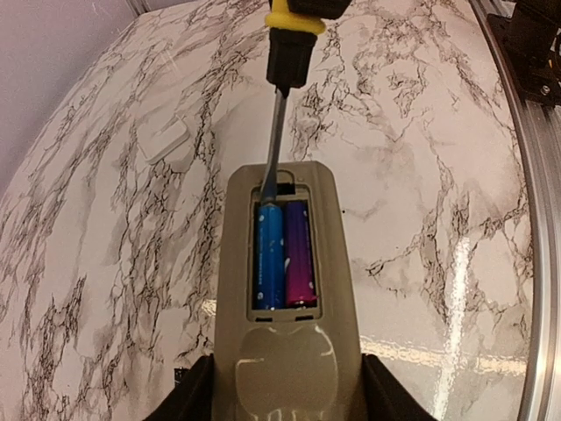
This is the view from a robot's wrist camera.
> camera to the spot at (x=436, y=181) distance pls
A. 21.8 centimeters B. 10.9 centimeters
A.
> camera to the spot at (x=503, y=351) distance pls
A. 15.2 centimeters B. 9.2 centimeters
A.
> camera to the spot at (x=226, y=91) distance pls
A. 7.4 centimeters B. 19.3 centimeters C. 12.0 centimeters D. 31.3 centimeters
D.
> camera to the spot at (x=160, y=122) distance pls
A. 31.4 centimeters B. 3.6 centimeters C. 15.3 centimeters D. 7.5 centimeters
A.
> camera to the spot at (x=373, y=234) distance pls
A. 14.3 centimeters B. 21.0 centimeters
B.
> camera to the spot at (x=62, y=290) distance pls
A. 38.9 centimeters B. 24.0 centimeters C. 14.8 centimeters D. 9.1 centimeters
B.
